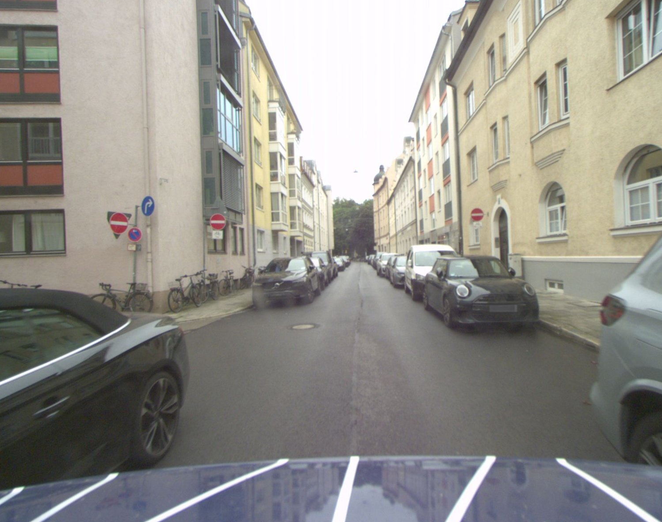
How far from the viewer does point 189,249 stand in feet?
46.6

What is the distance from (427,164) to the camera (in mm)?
32488

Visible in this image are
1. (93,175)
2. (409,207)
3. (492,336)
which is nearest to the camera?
(492,336)

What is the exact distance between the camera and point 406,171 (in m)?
45.4

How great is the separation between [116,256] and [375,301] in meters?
7.96

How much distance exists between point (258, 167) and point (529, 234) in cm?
1605

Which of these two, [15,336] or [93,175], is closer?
[15,336]

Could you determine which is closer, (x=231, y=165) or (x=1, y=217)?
(x=1, y=217)

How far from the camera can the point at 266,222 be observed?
25.3m

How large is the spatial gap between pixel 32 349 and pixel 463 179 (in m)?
21.6

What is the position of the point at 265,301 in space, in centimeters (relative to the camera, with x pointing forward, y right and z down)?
(1301, -204, 130)

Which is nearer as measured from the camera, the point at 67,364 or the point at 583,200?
the point at 67,364

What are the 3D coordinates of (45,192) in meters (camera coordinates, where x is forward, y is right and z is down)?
(12.02, -8.11, -1.96)

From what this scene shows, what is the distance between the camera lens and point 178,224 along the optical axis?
44.2 ft

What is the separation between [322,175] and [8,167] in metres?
53.8

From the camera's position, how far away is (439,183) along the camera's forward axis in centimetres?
2814

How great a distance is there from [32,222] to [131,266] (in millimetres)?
3015

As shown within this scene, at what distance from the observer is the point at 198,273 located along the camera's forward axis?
14.9m

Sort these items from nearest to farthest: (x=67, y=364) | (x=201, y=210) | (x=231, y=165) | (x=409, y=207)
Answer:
(x=67, y=364) → (x=201, y=210) → (x=231, y=165) → (x=409, y=207)

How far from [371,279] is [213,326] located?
1559 cm

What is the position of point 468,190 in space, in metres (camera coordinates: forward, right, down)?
(20.70, 7.27, -3.74)

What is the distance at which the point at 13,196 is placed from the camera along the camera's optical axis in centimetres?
1195

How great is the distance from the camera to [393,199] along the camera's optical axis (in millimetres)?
67714
